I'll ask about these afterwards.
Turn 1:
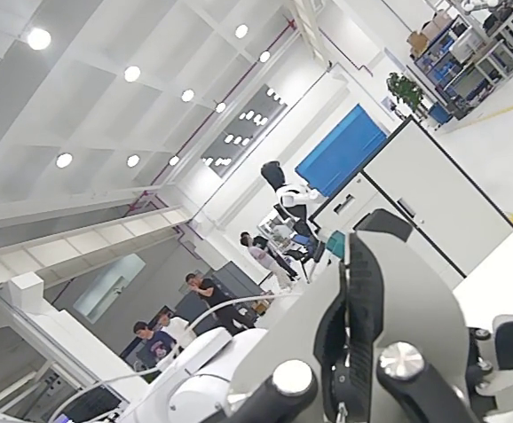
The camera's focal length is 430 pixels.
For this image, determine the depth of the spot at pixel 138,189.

about 6.61 m

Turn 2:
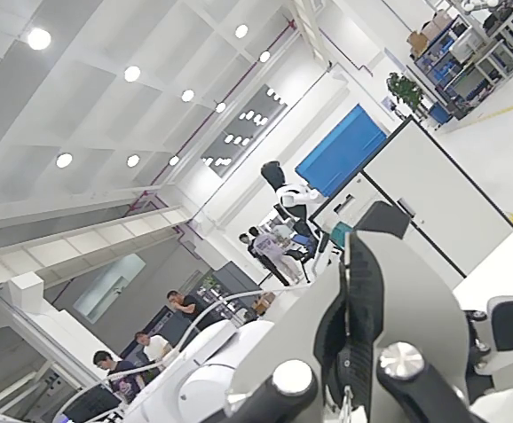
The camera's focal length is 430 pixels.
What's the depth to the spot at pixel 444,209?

about 2.04 m

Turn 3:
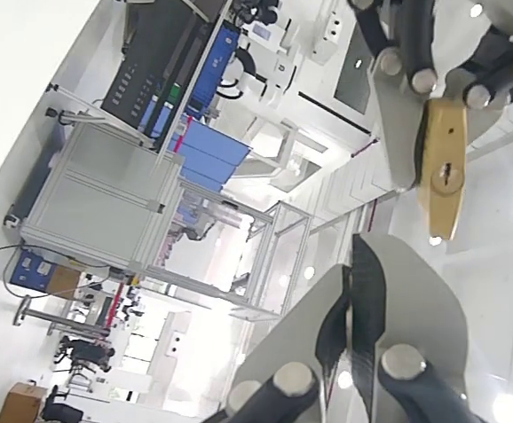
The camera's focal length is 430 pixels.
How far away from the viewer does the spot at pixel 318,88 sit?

about 6.24 m

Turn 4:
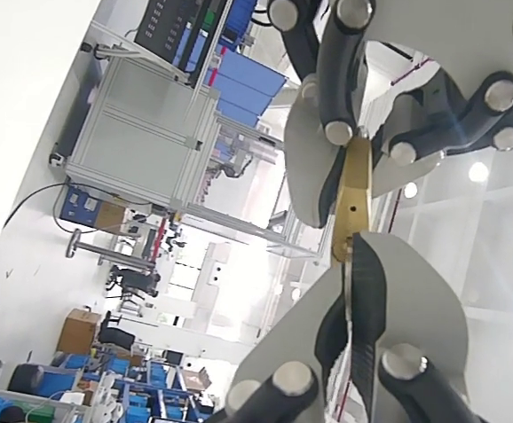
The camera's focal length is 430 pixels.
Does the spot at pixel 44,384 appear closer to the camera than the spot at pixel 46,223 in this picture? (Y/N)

N

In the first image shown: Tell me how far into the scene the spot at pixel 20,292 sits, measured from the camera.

about 4.51 m

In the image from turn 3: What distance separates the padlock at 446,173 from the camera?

about 0.15 m

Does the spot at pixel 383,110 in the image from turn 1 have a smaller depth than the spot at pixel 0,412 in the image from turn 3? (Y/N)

N

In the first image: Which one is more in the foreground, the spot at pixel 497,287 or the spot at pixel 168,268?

the spot at pixel 497,287

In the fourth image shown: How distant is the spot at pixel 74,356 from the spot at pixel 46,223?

about 2.33 m

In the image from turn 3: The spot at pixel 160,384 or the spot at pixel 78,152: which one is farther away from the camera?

the spot at pixel 160,384

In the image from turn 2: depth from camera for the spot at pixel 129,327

about 6.05 m

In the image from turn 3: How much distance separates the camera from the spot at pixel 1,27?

about 0.33 m

